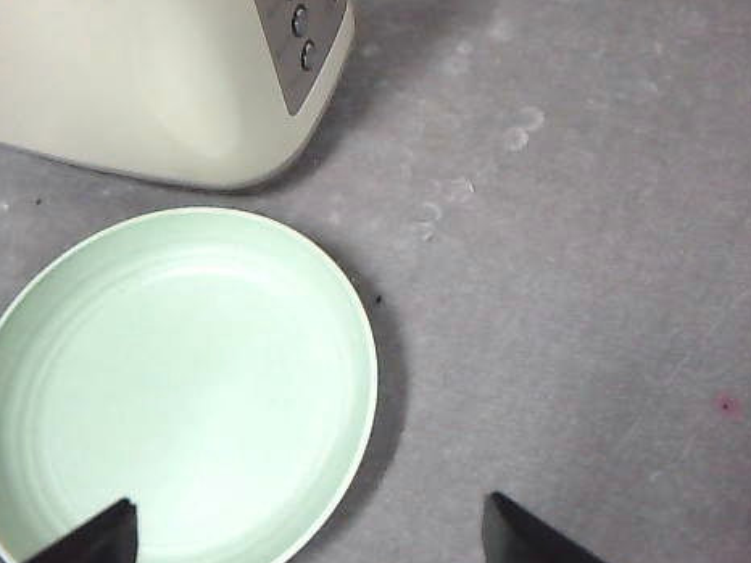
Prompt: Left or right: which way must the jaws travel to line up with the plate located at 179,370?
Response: Left

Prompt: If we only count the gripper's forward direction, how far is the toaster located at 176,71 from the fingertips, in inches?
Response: 9.1 inches

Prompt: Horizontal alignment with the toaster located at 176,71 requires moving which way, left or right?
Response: Left

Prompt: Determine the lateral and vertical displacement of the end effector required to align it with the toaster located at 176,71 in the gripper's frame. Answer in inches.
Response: Left 2.3 inches and up 2.7 inches

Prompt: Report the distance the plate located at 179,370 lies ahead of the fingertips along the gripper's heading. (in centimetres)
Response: 23.0 centimetres

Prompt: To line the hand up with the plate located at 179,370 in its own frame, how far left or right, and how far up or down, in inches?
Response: Left 2.6 inches and down 2.8 inches

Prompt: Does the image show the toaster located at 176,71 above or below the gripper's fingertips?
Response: Above

